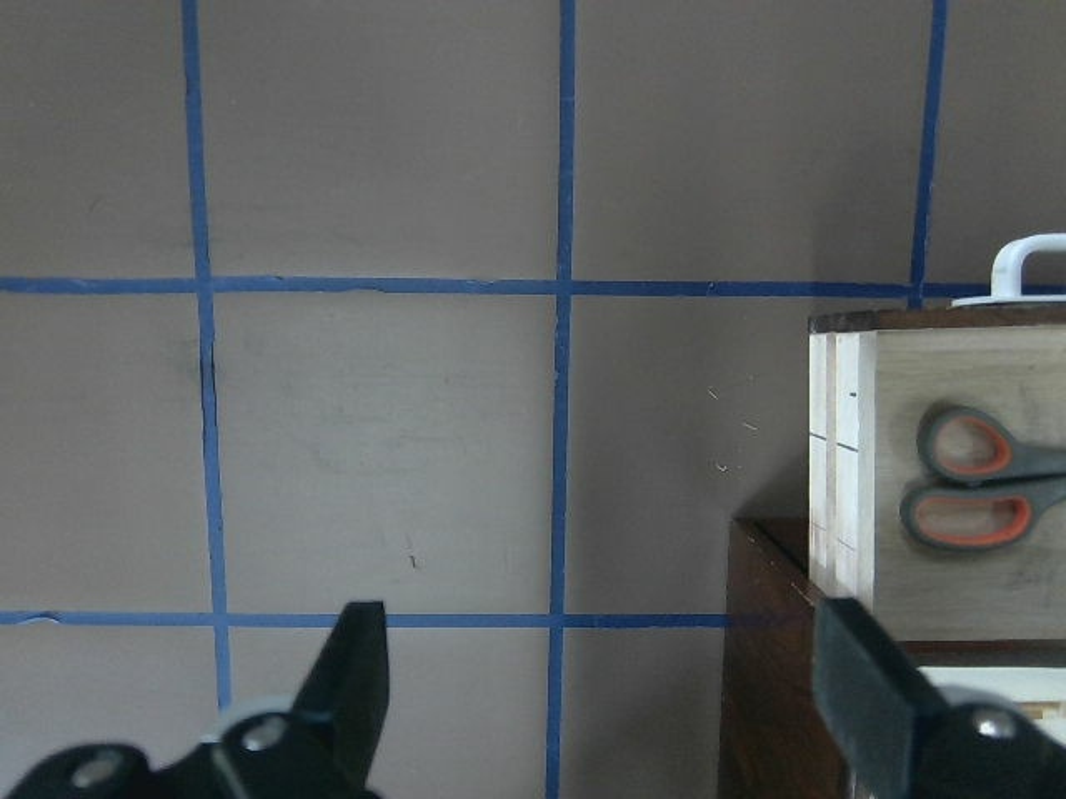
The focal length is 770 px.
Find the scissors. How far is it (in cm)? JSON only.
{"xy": [1008, 481], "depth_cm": 41.0}
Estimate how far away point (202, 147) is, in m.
0.51
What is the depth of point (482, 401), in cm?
52.9
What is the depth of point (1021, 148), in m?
0.52
